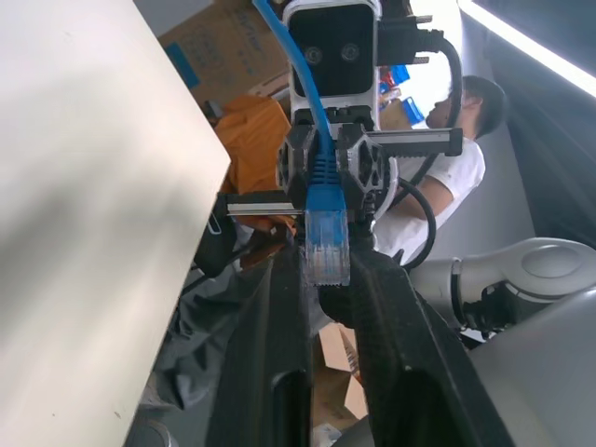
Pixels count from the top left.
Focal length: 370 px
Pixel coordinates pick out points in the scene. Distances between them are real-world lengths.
pixel (121, 427) → pixel (435, 140) length = 221 millimetres
pixel (131, 194) → pixel (468, 318) length = 312 millimetres
pixel (101, 417) → pixel (525, 408) length = 237 millimetres
farther one between pixel (101, 417) and pixel (575, 269) = pixel (575, 269)
pixel (525, 408) camera range = 211 millimetres
